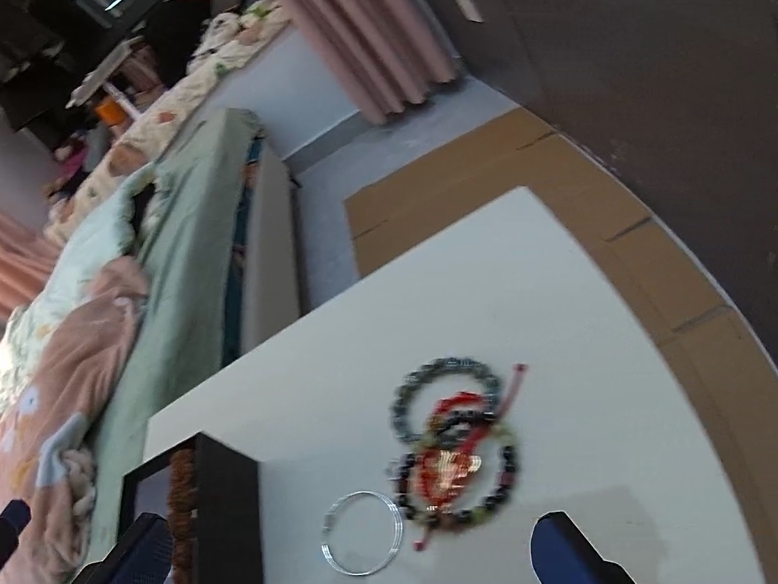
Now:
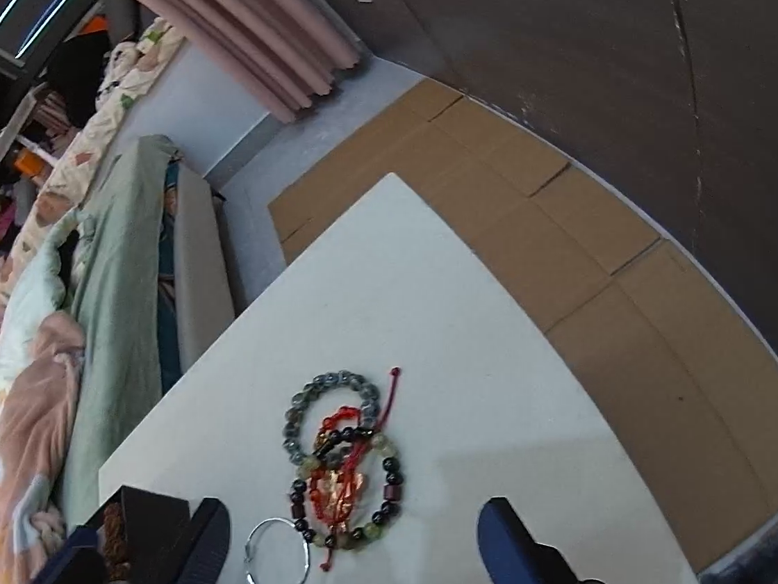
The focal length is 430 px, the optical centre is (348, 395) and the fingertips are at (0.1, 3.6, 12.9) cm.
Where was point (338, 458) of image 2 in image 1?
[452, 440]
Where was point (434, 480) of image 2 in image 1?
[550, 474]
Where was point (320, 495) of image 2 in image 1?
[429, 473]
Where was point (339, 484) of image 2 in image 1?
[452, 464]
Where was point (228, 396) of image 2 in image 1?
[326, 364]
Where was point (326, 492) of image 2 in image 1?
[436, 471]
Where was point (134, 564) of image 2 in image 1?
[200, 514]
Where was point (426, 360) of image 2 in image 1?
[553, 363]
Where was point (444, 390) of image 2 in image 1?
[568, 392]
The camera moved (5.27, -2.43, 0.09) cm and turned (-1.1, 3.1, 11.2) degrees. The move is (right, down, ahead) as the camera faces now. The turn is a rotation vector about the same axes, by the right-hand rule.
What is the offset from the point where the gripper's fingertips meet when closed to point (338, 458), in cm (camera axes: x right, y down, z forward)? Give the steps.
In image 1: (452, 440)
Lens distortion: small
Corrected for the turn = (452, 440) rotated by (1.1, -3.1, -11.2) degrees = (434, 413)
Parallax in x = 434 − 338 = 96 px
Pixels from centre = 434 − 348 = 86 px
Depth = (focal length × move right − pixels from centre × move ahead) ÷ parallax = (430 × 5.27 − 86 × 0.09) ÷ 96 = (2266.1 − 7.74) ÷ 96 = 2258.36 ÷ 96 = 23.5 cm
Right of the camera = (x − centre x) × depth ÷ focal length = (338 − 348) × 23.5 ÷ 430 = -0.5 cm
Down from the camera = (y − centre y) × depth ÷ focal length = (458 − 395) × 23.5 ÷ 430 = 3.4 cm
Offset = (right, down, depth) − fingertips = (-0.5, 3.4, 23.5) − (0.1, 3.6, 12.9) = (-0.6, -0.2, 10.6) cm
Would the fingertips close on that exact spot? no
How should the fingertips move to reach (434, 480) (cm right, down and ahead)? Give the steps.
In image 1: (550, 474)
Lens distortion: too large to triangulate
Depth by eye ≈ 19.5 cm
Right of the camera ≈ 4.0 cm
Down from the camera ≈ 4.0 cm
Offset = (right, down, depth) − fingertips = (4.0, 4.0, 19.5) − (0.1, 3.6, 12.9) = (3.9, 0.4, 6.6) cm
Would the fingertips close on that exact spot? no
